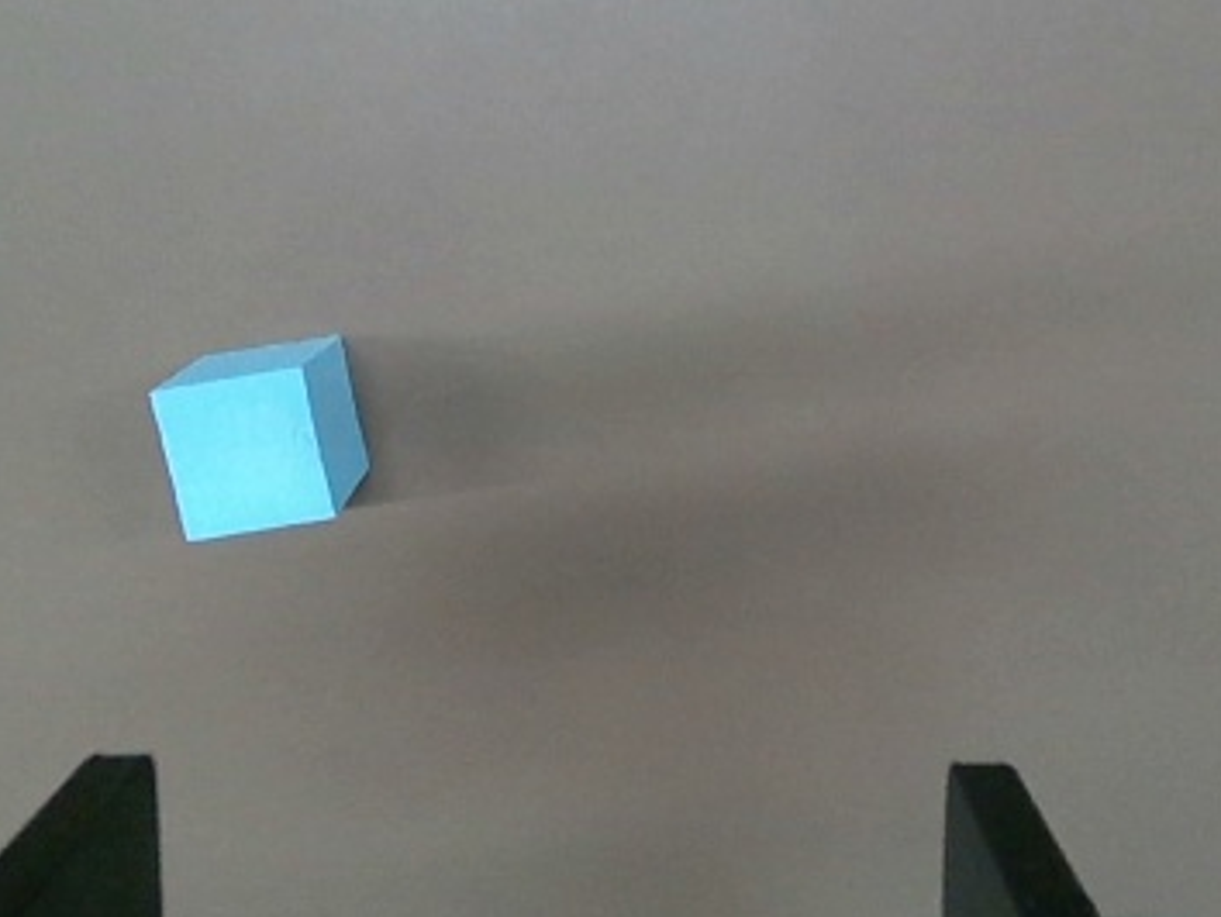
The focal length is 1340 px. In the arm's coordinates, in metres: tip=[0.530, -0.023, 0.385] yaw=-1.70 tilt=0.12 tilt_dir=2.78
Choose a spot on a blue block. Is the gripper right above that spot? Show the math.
Blue block: pixel (260, 425)
Spot straight below the gripper: (642, 242)
Gap right in the image ≈ -0.142 m
Gap up in the image ≈ -0.057 m
Image right, in the arm's axes = (cos(yaw), sin(yaw)) = (cos(-1.70), sin(-1.70)) = (-0.129, -0.992)
Image up, in the arm's axes = (-sin(yaw), cos(yaw)) = (0.992, -0.129)
Move = gap right × image right + gap up × image up = -0.142 × (-0.129, -0.992) + (-0.057) × (0.992, -0.129) = (-0.038, 0.148) m
Target = tip + move = (0.530, -0.023) + (-0.038, 0.148) = (0.492, 0.125) m
Distance to move = √((-0.038)² + 0.148²) = 0.153 m
Lined up (within 0.02 m)? 0.153 ≥ 0.02, so no
